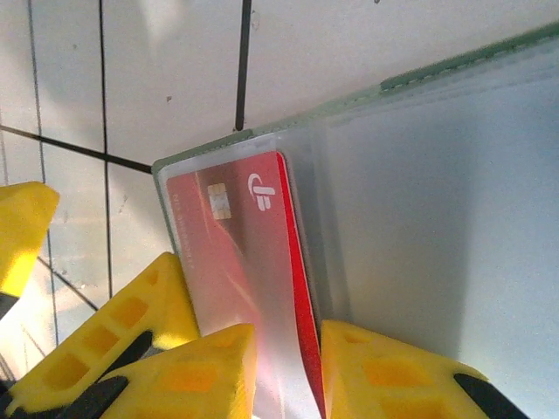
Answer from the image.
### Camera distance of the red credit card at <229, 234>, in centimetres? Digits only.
10.4

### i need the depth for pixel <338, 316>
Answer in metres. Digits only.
0.095

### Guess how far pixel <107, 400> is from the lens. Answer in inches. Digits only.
2.3

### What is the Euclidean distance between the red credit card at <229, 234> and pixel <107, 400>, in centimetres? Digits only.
5.5

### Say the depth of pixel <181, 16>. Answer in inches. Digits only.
5.0

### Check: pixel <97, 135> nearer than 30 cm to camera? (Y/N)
Y

